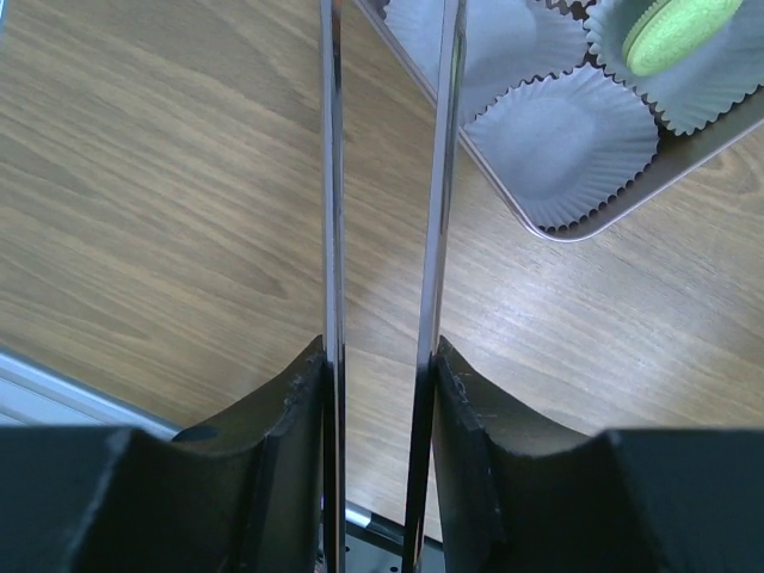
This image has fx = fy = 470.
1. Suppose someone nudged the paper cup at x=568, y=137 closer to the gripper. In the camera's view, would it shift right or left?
left
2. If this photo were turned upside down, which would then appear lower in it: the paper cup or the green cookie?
the green cookie
